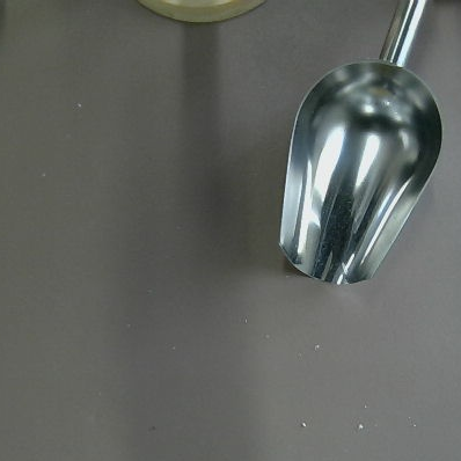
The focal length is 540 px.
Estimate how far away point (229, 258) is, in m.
0.38
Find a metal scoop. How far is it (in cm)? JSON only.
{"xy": [365, 147], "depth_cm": 36.2}
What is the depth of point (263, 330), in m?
0.38
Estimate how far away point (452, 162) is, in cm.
38.6
